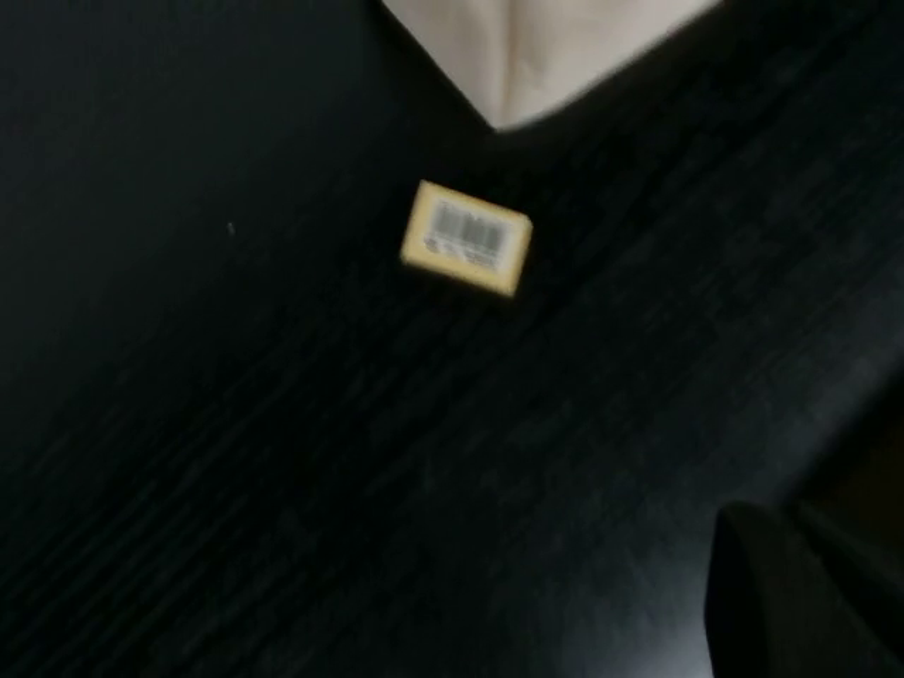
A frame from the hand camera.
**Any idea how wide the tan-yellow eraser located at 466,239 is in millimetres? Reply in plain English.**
The breadth of the tan-yellow eraser located at 466,239 is about 24 mm.

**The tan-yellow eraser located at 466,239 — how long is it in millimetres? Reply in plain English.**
Taking its longest dimension, the tan-yellow eraser located at 466,239 measures about 37 mm.

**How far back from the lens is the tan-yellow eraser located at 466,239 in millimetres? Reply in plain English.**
The photo places the tan-yellow eraser located at 466,239 at a depth of 255 mm.

